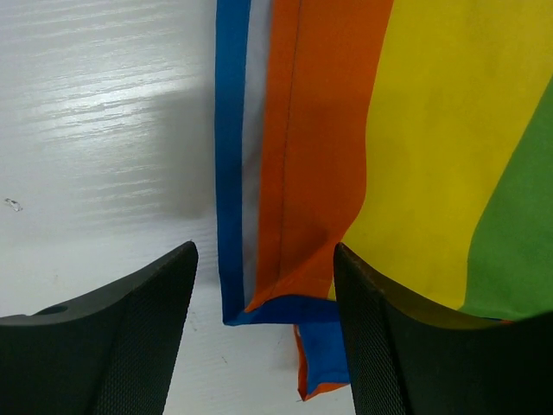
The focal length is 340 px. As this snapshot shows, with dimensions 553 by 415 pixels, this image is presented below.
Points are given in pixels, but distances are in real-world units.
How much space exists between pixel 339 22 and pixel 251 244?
0.107 m

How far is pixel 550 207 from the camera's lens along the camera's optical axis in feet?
0.579

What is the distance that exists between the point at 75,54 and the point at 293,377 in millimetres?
213

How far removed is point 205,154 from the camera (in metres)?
0.158

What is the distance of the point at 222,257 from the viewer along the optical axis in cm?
17.5

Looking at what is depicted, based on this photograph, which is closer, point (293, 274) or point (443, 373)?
point (443, 373)

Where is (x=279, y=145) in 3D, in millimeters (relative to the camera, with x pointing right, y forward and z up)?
(1, 155, 30)

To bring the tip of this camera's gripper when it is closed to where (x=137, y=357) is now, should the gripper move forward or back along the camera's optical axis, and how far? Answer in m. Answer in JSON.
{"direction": "back", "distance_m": 0.060}

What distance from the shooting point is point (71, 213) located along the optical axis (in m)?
0.160

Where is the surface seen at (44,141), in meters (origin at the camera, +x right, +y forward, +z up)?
(-0.101, 0.146, 0.030)

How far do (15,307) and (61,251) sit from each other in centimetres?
4.3

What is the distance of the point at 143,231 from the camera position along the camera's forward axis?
168 mm

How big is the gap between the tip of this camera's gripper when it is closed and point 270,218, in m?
0.023

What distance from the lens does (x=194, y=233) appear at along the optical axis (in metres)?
0.173

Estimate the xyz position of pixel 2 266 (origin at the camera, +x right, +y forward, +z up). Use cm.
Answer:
(-13.4, 16.5, -2.7)

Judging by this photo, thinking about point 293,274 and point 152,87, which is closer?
point 152,87

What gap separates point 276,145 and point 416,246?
0.095 m

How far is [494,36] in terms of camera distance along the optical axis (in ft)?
0.477

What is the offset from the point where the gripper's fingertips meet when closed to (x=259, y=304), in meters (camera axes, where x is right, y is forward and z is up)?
(-0.003, 0.037, -0.035)

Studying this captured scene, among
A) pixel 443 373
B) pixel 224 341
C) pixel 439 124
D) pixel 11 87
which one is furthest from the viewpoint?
pixel 224 341

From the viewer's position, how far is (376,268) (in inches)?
7.34

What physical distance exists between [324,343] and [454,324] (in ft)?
0.500

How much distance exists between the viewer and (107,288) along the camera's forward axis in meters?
0.093

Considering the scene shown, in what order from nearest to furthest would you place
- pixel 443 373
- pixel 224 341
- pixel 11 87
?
pixel 443 373
pixel 11 87
pixel 224 341

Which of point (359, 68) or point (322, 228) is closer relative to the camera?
point (359, 68)

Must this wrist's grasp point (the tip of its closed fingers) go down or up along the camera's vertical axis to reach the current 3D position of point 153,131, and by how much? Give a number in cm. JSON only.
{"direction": "up", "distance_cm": 5.2}

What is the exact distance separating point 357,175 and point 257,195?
0.162ft
